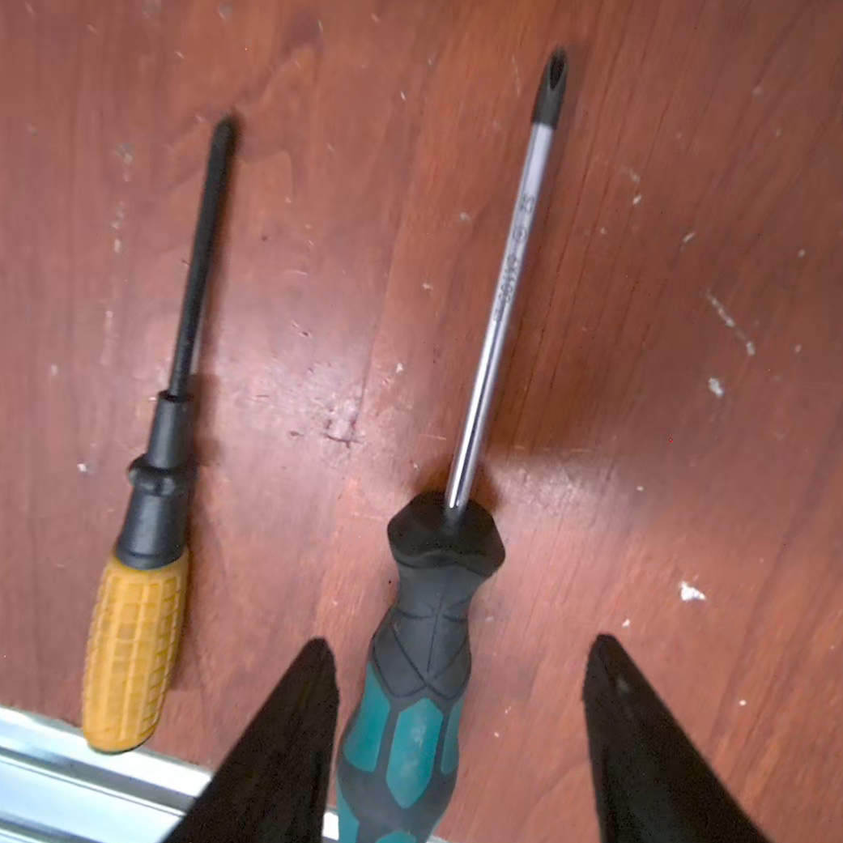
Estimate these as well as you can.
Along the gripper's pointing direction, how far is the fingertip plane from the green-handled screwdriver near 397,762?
0.017 m.

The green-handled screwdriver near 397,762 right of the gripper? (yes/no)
No.

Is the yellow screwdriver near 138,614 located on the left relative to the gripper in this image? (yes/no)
Yes.

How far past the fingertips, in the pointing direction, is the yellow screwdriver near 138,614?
0.038 m.

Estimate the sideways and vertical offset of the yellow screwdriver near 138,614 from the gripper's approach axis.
Left: 0.089 m and down: 0.031 m.

